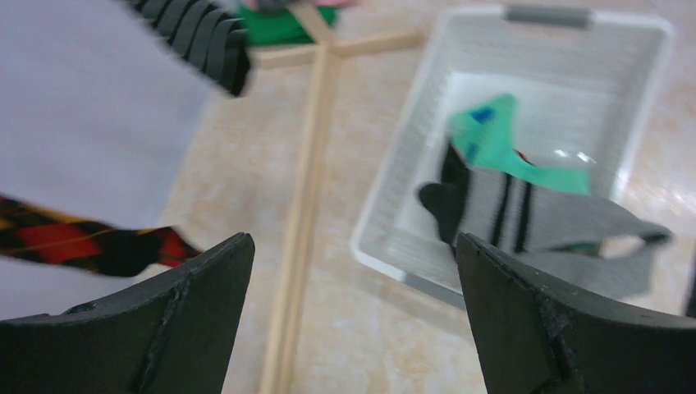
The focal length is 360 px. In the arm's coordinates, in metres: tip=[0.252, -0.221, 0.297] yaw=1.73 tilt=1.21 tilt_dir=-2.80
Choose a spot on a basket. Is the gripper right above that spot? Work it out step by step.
Basket: at (576, 59)
Spot straight below the gripper: (463, 284)
Gap right in the image ≈ 0.143 m
Gap up in the image ≈ 0.225 m
Image right, in the arm's axes = (cos(yaw), sin(yaw)) = (cos(1.73), sin(1.73)) = (-0.159, 0.987)
Image up, in the arm's axes = (-sin(yaw), cos(yaw)) = (-0.987, -0.159)
Move = gap right · image right + gap up · image up = 0.143 · (-0.159, 0.987) + 0.225 · (-0.987, -0.159) = (-0.245, 0.105) m
Target = tip + move = (0.252, -0.221) + (-0.245, 0.105) = (0.007, -0.116) m
Distance to move = √((-0.245)² + 0.105²) = 0.267 m
Lined up (within 0.02 m)? 0.267 ≥ 0.02, so no
